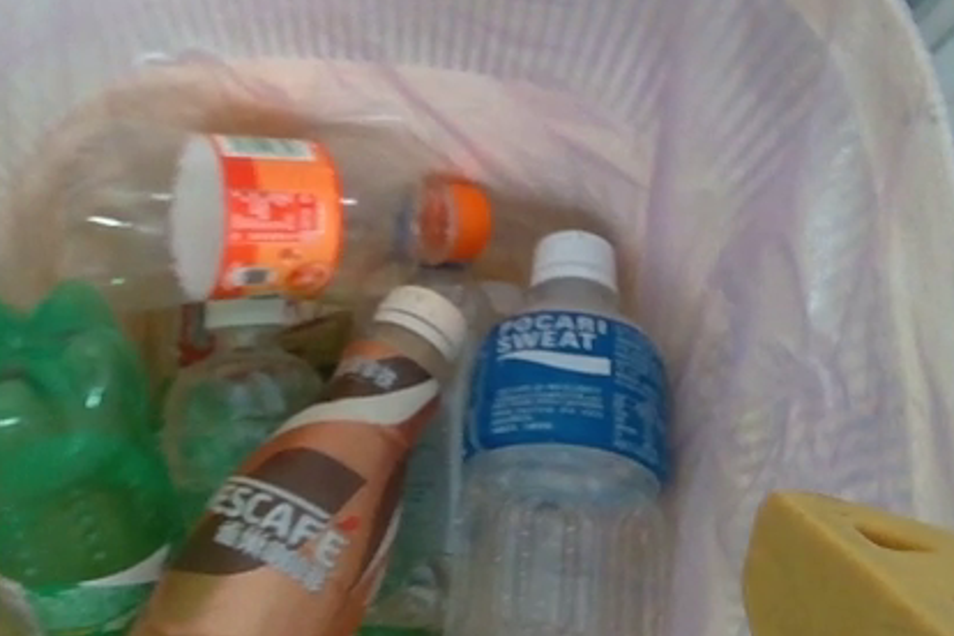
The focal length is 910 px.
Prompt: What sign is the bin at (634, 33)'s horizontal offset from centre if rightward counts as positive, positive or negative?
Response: positive

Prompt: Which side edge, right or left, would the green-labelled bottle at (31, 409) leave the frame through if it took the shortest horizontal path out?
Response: left

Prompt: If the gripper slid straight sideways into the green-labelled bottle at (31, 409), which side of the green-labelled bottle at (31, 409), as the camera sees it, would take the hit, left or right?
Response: right

